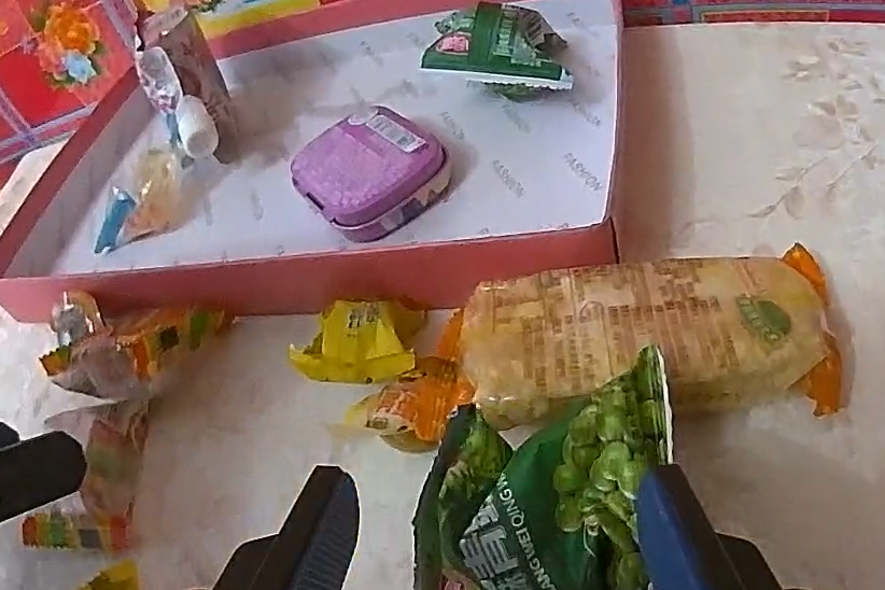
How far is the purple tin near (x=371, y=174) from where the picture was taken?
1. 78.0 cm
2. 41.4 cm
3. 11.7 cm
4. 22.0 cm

4

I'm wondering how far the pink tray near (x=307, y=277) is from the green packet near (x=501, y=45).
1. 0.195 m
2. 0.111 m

2

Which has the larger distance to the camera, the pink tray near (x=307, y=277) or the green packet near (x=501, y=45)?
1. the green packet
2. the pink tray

1

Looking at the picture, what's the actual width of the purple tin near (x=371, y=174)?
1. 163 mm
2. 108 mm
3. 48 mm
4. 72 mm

3

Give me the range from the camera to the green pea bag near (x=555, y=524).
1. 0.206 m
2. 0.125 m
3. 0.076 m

2

